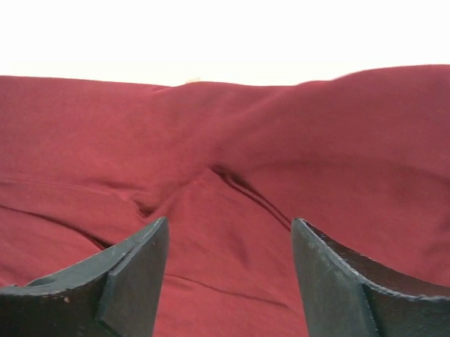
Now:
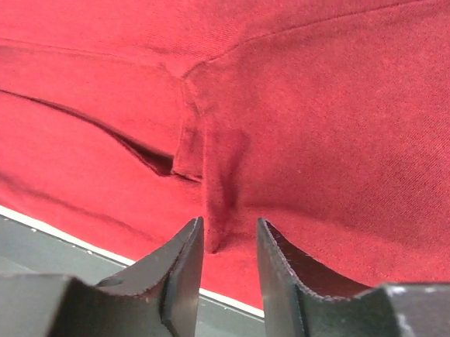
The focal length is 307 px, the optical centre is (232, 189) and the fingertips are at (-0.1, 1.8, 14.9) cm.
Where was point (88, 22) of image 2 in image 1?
[69, 170]
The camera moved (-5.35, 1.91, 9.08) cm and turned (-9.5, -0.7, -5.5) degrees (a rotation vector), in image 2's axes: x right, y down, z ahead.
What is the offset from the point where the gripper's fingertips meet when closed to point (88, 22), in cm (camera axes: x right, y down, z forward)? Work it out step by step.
Same point in image 1: (69, 170)
Lens distortion: small
With the camera's turn undone = (69, 170) rotated by (9.5, 0.7, 5.5) degrees = (74, 102)
Shift in y = 102 − 22 = 80 px
Pixels from centre = 102 − 189 = -87 px
Depth = (focal length × move down − pixels from centre × move ahead) ÷ shift = (307 × 1.91 − (-87) × 9.08) ÷ 80 = (586.37 − (-789.96)) ÷ 80 = 1376.33 ÷ 80 = 17.2 cm
Right of the camera ≈ -8.2 cm
Down from the camera ≈ -9.5 cm
From the fingertips = (right, down, depth) − fingertips = (-8.2, -9.5, 17.2) − (-0.1, 1.8, 14.9) = (-8.1, -11.3, 2.3) cm
Between the fingers? no
